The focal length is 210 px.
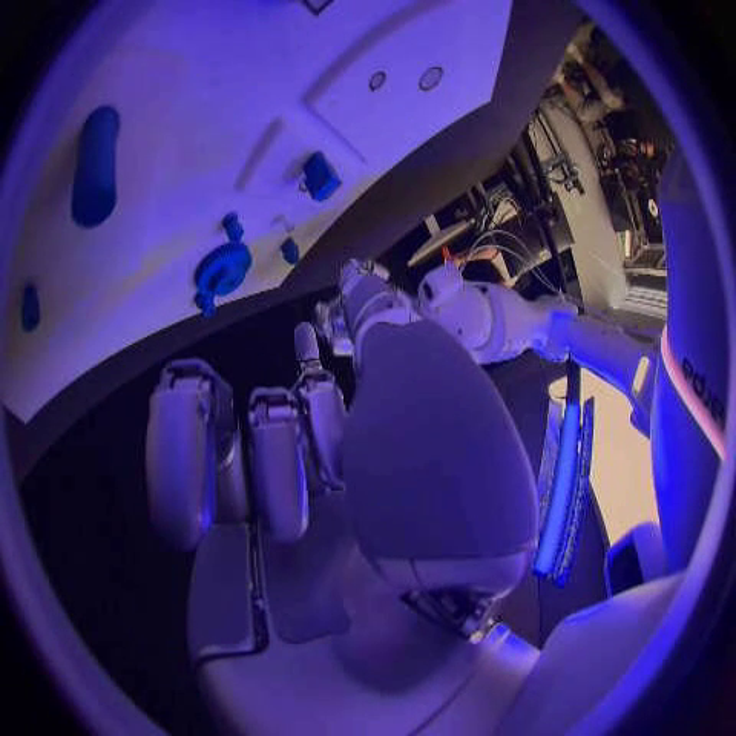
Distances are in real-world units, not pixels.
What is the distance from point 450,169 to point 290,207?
297 millimetres

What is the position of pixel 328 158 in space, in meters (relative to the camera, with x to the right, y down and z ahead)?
(-0.028, -0.140, 0.136)

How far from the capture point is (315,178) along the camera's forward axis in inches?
4.81

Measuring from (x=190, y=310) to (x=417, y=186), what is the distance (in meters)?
0.369

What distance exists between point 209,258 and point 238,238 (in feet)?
0.131

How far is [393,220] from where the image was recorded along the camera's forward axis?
0.401 metres

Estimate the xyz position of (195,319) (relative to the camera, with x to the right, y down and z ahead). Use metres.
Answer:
(-0.226, -0.054, 0.224)

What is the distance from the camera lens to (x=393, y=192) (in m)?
0.275

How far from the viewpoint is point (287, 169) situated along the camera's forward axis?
11.9cm

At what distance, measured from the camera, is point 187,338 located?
0.249m

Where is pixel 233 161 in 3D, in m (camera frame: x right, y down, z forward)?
(-0.079, -0.102, 0.088)

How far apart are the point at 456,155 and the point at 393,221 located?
0.617 ft

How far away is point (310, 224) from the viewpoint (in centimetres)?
22.8

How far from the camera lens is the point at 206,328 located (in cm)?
28.0

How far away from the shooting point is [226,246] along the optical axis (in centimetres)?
15.1

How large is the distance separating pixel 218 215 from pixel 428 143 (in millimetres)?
237

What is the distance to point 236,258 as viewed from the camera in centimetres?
16.3

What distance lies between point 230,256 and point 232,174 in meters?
0.073
